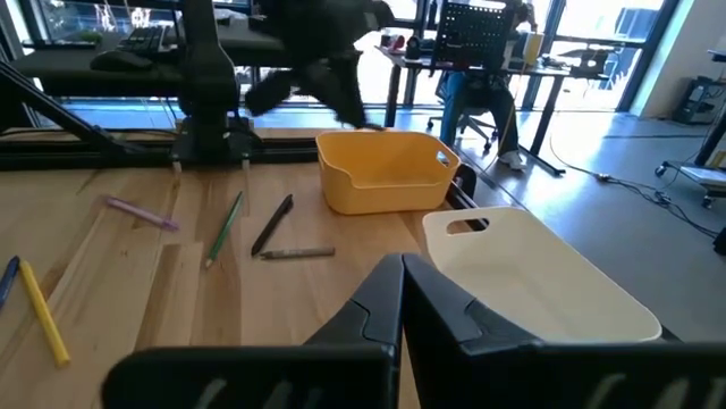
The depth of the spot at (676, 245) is 2.19 m.
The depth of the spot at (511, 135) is 3.05 m.
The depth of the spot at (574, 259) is 0.37 m.
